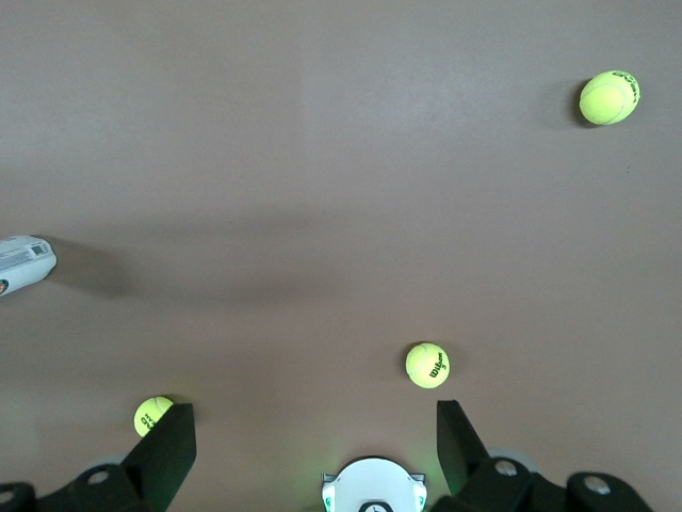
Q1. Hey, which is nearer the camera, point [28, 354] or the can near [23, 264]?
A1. The can near [23, 264].

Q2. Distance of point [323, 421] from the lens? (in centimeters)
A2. 72.7 cm.

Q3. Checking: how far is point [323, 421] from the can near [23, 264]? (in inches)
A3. 20.7 in.

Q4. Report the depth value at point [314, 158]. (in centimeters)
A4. 60.8 cm.

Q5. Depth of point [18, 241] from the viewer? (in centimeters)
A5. 60.9 cm.

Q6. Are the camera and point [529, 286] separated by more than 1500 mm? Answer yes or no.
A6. No.

